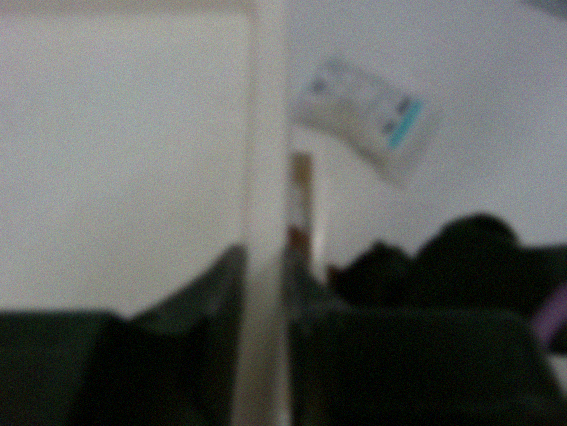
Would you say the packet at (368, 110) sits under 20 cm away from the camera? no
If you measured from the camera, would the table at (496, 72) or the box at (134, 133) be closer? box
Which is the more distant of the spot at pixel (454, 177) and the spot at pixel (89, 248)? spot at pixel (454, 177)
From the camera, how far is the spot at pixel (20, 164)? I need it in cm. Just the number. 16.6
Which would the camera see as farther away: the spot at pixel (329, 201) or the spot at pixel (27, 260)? spot at pixel (329, 201)
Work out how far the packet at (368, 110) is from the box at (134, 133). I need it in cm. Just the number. 28.0
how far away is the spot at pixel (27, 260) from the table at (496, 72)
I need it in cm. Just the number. 51.6
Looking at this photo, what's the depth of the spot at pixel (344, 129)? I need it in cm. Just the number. 40.7
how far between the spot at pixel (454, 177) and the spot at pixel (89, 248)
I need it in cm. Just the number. 38.7
